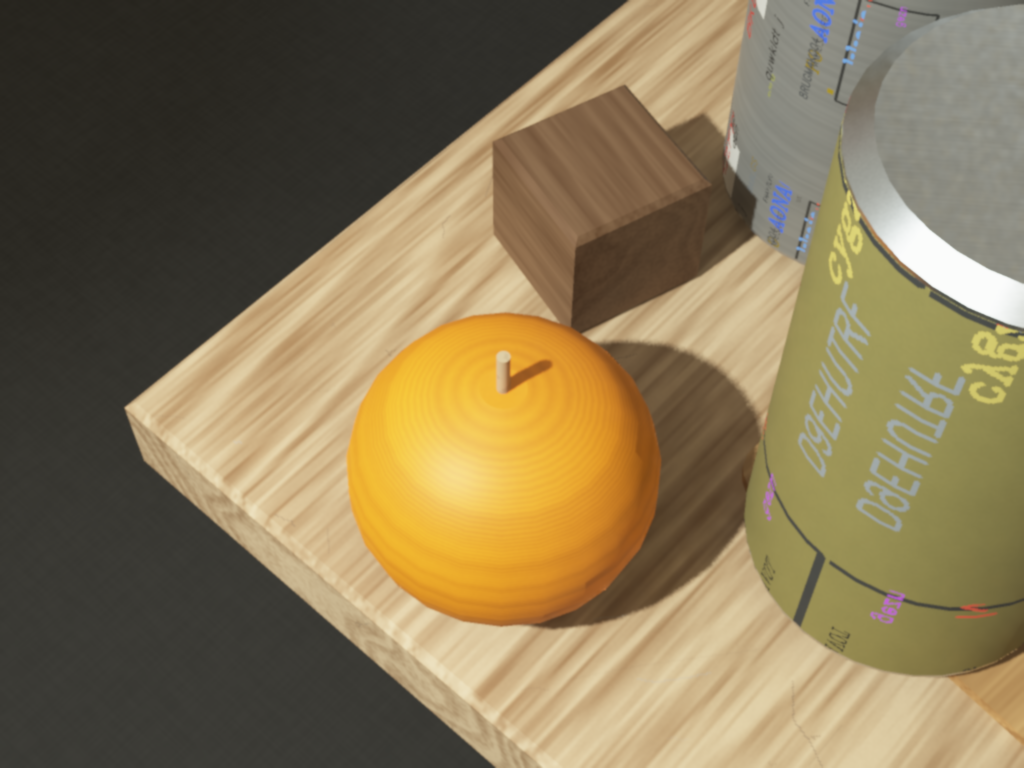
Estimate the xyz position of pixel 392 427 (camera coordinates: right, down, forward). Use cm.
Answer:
(-2.2, 0.8, 28.7)

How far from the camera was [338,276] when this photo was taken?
0.371 metres

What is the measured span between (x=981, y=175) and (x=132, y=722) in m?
1.012

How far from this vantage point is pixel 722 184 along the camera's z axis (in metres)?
0.387

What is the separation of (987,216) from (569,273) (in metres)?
0.134

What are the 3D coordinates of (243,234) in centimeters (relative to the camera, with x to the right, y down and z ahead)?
(-24.0, -13.4, 138.9)

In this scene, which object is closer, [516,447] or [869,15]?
[516,447]

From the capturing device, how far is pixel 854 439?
25.6cm

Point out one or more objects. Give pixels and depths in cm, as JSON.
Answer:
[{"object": "cube", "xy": [598, 208], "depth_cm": 33.6}]

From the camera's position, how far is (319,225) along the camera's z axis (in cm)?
139.5

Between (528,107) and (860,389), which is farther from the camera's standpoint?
(528,107)

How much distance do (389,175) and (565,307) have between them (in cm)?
109.7

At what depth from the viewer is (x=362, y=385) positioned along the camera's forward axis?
0.353 m

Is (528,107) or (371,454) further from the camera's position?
(528,107)

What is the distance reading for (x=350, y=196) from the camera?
1415 mm

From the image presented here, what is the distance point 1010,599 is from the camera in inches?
11.01

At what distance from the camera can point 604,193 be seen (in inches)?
13.33

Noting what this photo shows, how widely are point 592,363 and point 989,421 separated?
84mm
